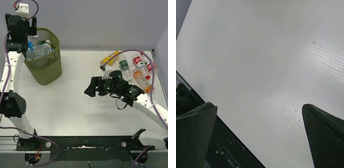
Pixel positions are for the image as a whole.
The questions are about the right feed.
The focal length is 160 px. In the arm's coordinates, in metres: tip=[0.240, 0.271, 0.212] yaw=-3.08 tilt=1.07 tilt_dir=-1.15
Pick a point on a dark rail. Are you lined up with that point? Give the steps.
Dark rail: pixel (229, 155)
Going straight down, the gripper lands at: (312, 102)
Error right in the picture ≈ -0.232 m
Error up in the picture ≈ -0.150 m
Picture right, in the arm's axes = (cos(yaw), sin(yaw)) = (cos(-3.08), sin(-3.08)) = (-0.998, -0.062)
Picture up, in the arm's axes = (-sin(yaw), cos(yaw)) = (0.062, -0.998)
Move = error right · picture right + error up · picture up = -0.232 · (-0.998, -0.062) + (-0.150) · (0.062, -0.998) = (0.222, 0.164) m
Target = tip + move = (0.240, 0.271) + (0.222, 0.164) = (0.462, 0.435) m
Length of the move = √(0.222² + 0.164²) = 0.276 m
Lined up (within 0.02 m)? 0.276 ≥ 0.02, so no
